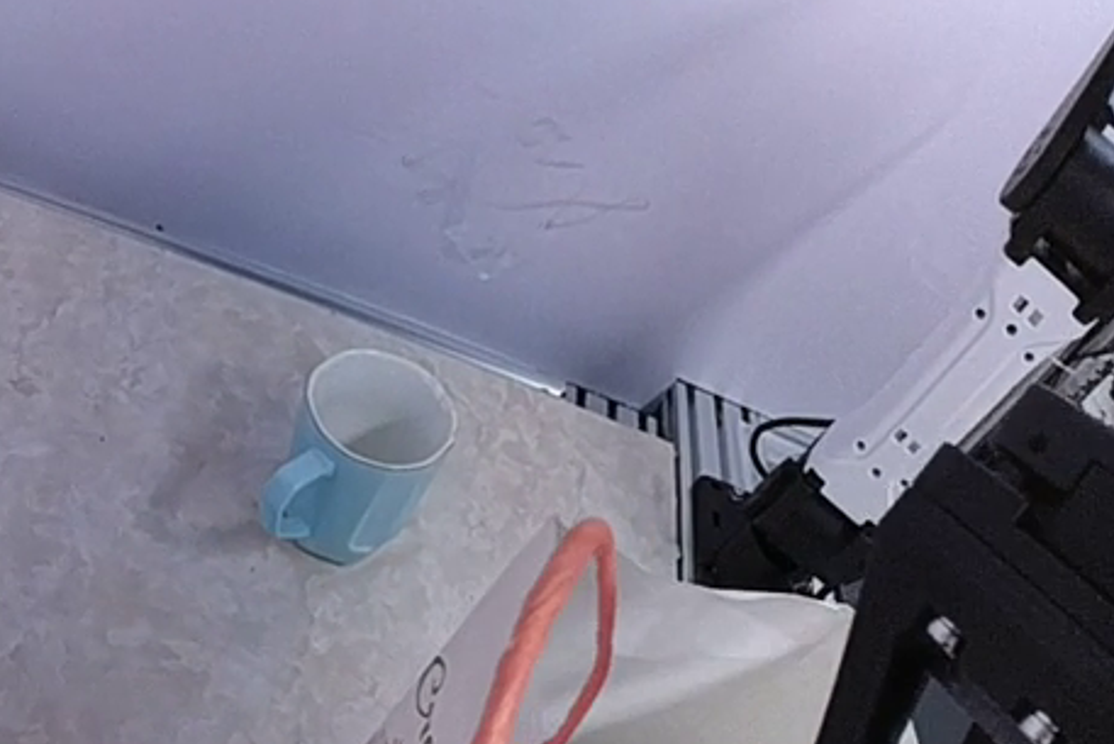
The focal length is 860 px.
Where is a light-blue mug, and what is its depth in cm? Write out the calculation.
Position in the image: (379, 423)
Edge pixels: (309, 552), (406, 358)
Span in the image = √((406 - 309)² + (552 - 358)²) = 217 px
True span ≈ 12.6 cm
Distance = focal length · true span / span in the image = 860 · 12.6 / 217 = 49.9 cm
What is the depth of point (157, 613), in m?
0.449
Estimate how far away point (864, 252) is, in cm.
64.0
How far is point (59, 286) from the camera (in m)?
0.581
